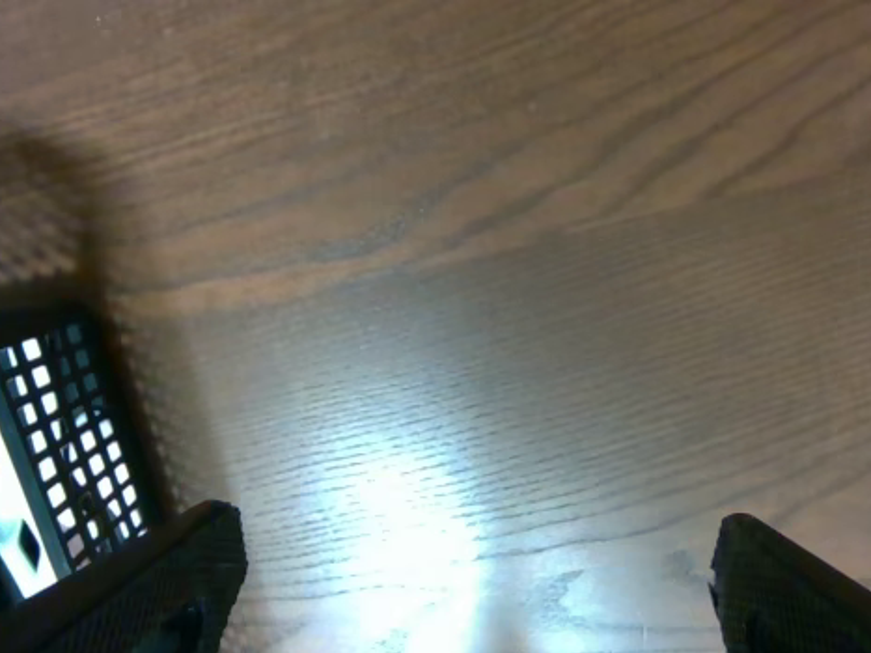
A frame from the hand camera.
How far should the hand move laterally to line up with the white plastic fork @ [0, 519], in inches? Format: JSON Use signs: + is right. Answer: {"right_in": -10.1}
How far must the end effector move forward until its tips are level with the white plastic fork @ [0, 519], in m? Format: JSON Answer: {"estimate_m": 0.179}
